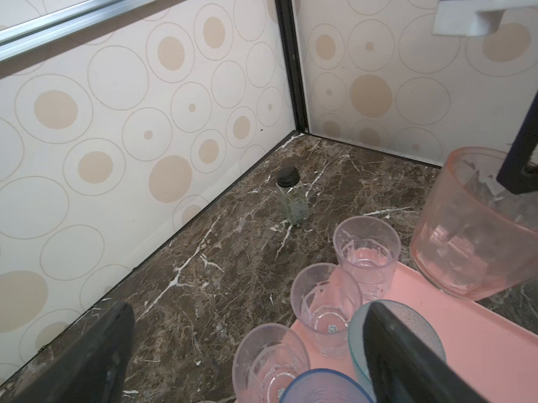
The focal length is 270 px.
Hooking the tray at 514,367 and towing it rightward across the picture would take it which way, away from the centre or toward the centre? away from the centre
To extend this photo's scene beyond the gripper, continuing away from the black lid at 287,174, should I add canvas on the right or left edge? left
Would shifting the gripper slightly rightward, as seen by the camera, bring it nearer to the black lid at 287,174? yes
Is it true that the part of the tray at 514,367 is anywhere but the left half of the image? yes
